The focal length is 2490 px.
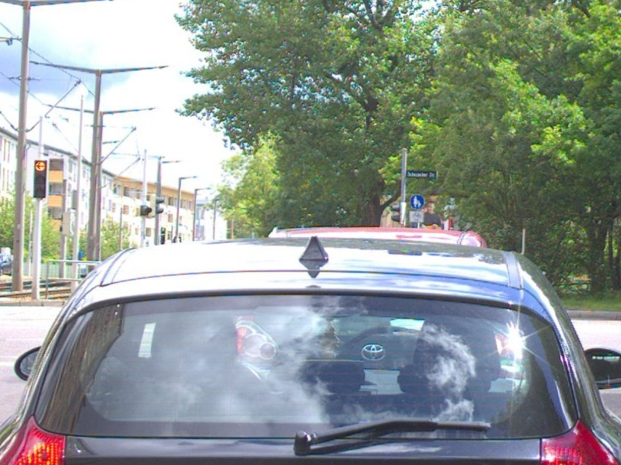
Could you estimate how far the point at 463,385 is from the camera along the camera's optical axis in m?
5.73

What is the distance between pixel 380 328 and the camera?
5.50 metres

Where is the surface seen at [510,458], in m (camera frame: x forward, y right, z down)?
(5.50, 0.44, 0.50)

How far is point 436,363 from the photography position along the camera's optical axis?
6.75 m

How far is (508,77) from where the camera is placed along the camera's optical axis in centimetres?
7350

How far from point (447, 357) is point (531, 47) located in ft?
217

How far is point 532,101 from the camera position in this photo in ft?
212

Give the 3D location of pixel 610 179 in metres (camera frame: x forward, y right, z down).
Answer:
(67.62, 8.18, -1.44)

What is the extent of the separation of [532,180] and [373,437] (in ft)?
223

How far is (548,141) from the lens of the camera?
6661cm

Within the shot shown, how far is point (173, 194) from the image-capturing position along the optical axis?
66626 millimetres

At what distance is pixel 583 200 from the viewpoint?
6779 centimetres

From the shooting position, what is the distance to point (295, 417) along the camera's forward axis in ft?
19.8

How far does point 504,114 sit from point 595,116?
581cm

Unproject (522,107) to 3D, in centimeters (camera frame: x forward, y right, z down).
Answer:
(7039, 601, -352)
